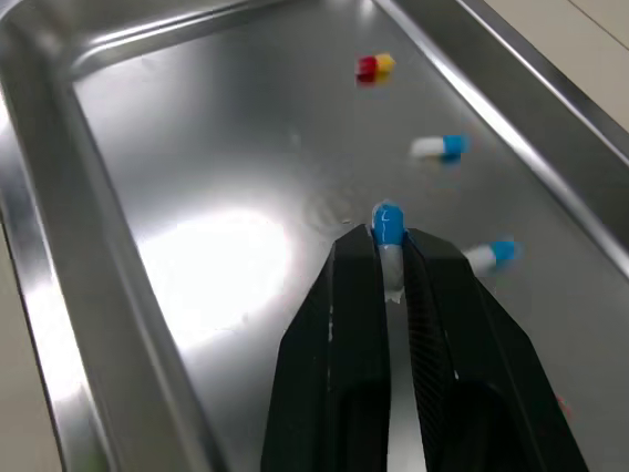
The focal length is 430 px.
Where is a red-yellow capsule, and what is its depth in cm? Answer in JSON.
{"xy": [374, 68], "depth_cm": 21.6}
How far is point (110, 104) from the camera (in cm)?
19.2
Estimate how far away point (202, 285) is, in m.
0.154
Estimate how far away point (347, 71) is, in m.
0.216
